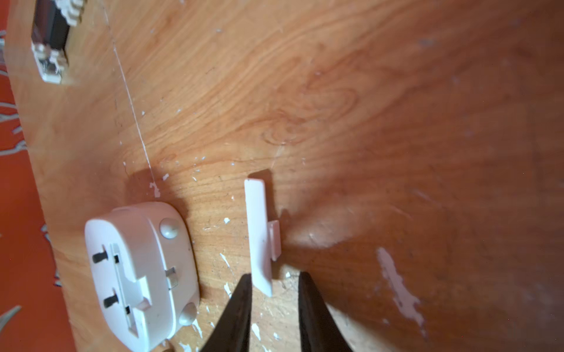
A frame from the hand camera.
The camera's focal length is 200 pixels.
**Question:** Of the plain white alarm near (x=143, y=243) and pixel (x=244, y=94), which has the smaller depth?
A) pixel (x=244, y=94)
B) the plain white alarm near (x=143, y=243)
**Answer:** A

**Question:** Of pixel (x=352, y=254) and pixel (x=236, y=333), which has the smaller depth?
A) pixel (x=236, y=333)
B) pixel (x=352, y=254)
**Answer:** A

**Question:** Of pixel (x=130, y=172) and pixel (x=245, y=254), which has the smaller depth?
A) pixel (x=245, y=254)
B) pixel (x=130, y=172)
**Answer:** A

**Question:** Of pixel (x=308, y=189) and pixel (x=106, y=194), which has the smaller depth?
A) pixel (x=308, y=189)
B) pixel (x=106, y=194)
**Answer:** A

